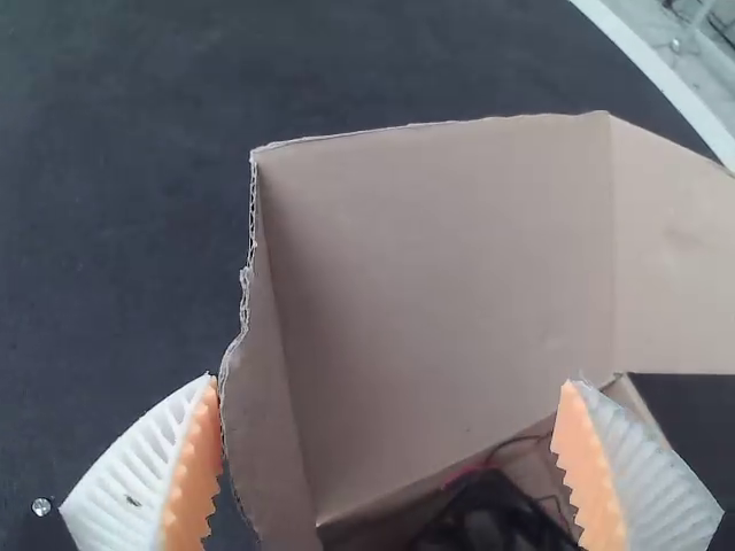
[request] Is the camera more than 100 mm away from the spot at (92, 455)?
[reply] Yep.
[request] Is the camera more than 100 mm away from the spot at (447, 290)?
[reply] Yep.
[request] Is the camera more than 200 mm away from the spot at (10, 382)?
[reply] Yep.
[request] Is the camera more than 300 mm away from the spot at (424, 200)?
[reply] Nope.
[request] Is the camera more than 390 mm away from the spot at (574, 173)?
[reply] Nope.
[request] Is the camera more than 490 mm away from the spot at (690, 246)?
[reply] Nope.
